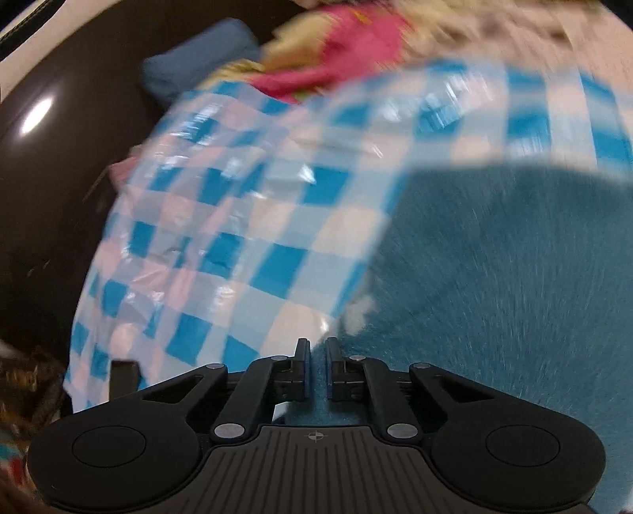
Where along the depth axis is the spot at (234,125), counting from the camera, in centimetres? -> About 48.2 centimetres.
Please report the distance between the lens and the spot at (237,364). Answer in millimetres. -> About 277 millimetres.
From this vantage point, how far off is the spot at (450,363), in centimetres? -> About 17.8 centimetres.
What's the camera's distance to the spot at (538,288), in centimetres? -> About 16.6 centimetres.
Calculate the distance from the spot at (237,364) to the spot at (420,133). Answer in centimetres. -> About 32.7 centimetres.
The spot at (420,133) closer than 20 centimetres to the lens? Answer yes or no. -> No.
